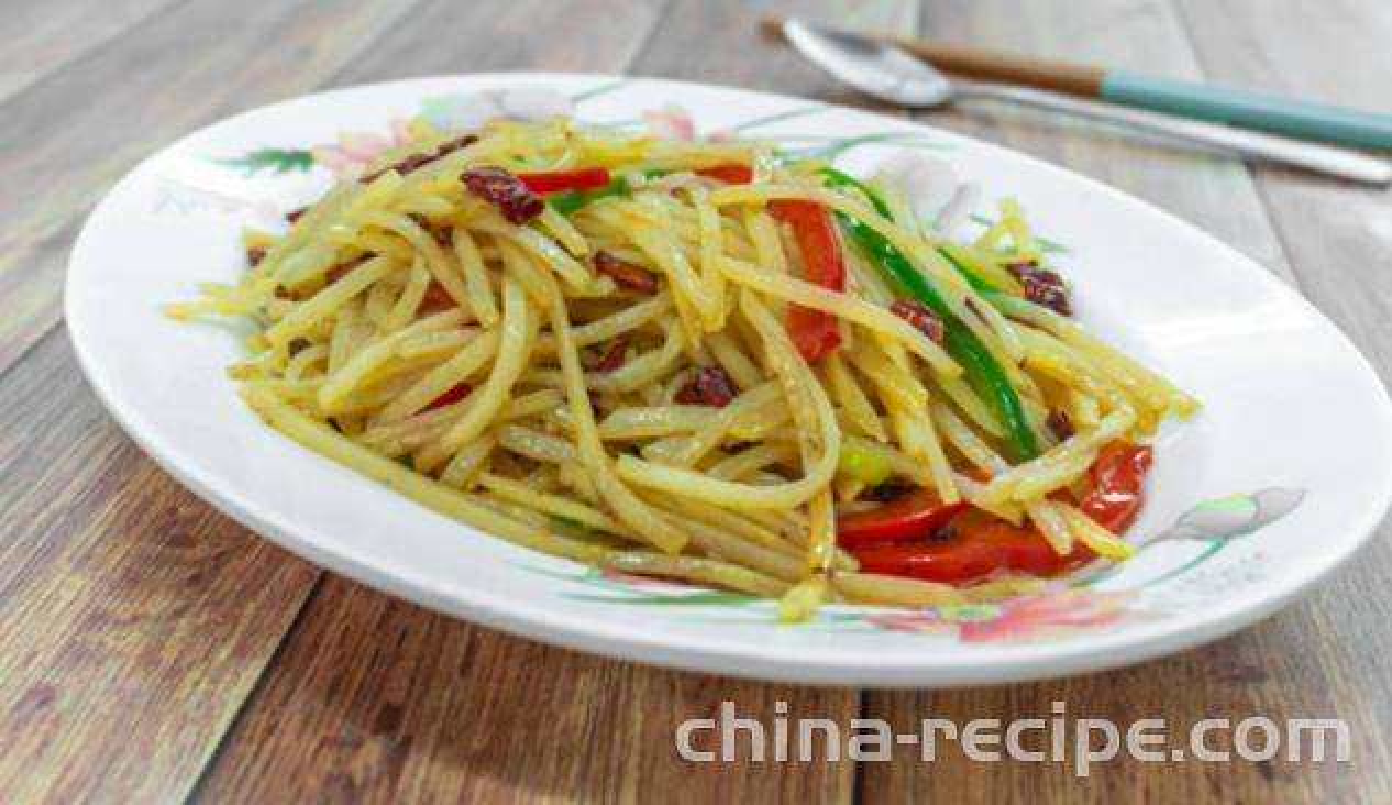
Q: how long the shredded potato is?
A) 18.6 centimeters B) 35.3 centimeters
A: A)
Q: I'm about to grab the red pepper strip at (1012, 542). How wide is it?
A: 0.9 centimeters.
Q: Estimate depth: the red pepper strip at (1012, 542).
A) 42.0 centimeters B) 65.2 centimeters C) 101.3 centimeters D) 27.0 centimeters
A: A)
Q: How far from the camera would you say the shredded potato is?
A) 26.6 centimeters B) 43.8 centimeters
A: B)
